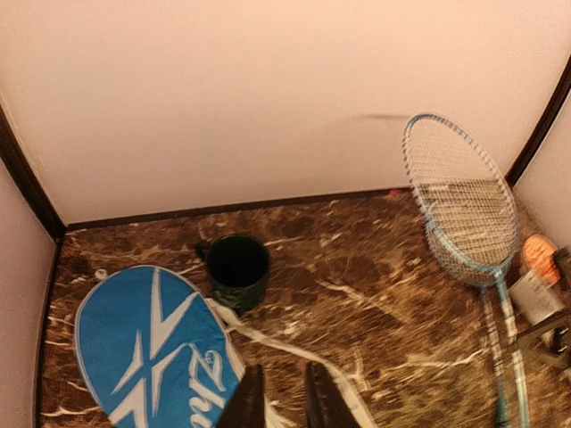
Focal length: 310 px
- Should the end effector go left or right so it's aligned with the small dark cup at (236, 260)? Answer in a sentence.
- To center on the small dark cup at (236, 260), the arm must translate left.
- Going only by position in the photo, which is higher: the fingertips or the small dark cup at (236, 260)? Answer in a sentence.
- The small dark cup at (236, 260) is higher in the photo.
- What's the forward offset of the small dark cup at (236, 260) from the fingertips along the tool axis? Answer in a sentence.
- The along-axis distance from the fingertips to the small dark cup at (236, 260) works out to 0.317 m.
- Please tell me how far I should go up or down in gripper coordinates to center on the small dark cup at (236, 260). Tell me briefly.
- It's 0.156 m down.
